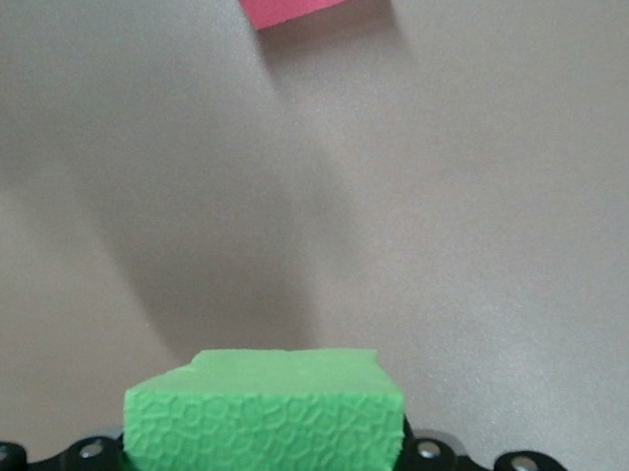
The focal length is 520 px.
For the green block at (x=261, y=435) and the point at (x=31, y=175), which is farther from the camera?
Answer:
The point at (x=31, y=175), I'd say.
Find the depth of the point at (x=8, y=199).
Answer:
Approximately 23.6 cm.
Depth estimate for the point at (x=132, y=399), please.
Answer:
Estimated at 11.4 cm.
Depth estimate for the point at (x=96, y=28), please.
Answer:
About 22.7 cm.
